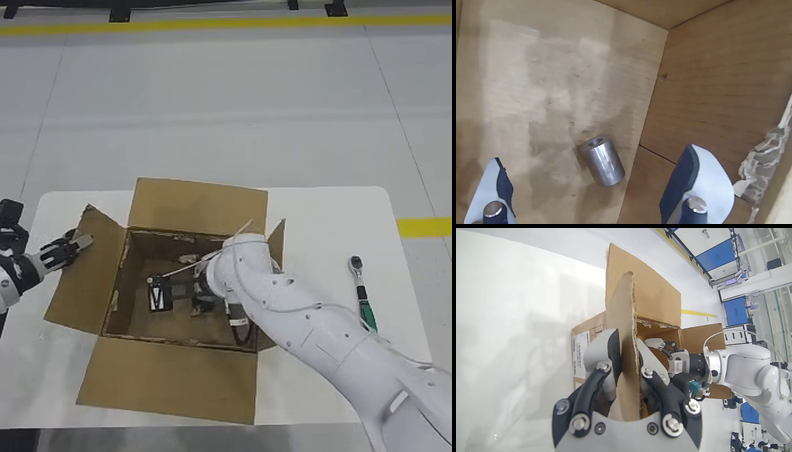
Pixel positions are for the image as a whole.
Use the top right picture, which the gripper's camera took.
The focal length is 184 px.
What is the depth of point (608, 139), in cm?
20.7
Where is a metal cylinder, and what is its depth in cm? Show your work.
Position in the image: (602, 163)
Edges: (591, 138), (614, 184)
Span in the image = sqrt((614 - 591)^2 + (184 - 138)^2) = 51 px
Physical span ≈ 5.9 cm
Depth = focal length * physical span / span in the image = 184 * 5.9 / 51 = 21.3 cm
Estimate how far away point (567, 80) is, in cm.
20.0
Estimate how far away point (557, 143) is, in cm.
21.6
